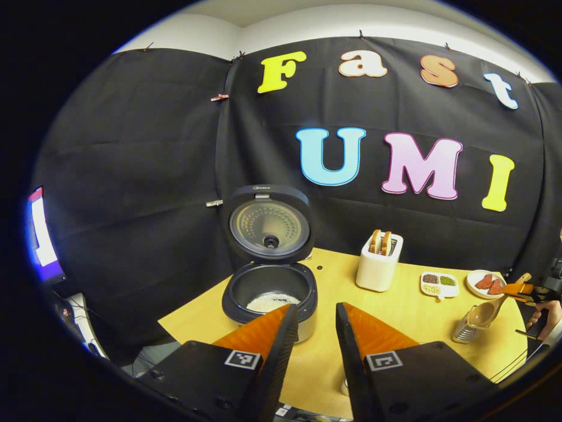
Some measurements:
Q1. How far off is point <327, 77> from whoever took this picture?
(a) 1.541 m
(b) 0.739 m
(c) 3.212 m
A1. b

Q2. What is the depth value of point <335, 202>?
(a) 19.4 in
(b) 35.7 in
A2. b

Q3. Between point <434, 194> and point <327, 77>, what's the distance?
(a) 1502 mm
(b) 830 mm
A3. b

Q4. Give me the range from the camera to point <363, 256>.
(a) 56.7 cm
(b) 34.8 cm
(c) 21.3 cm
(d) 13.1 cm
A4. a

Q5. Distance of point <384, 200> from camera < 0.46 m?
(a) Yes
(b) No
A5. b

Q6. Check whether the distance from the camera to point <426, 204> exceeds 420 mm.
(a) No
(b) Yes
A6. b

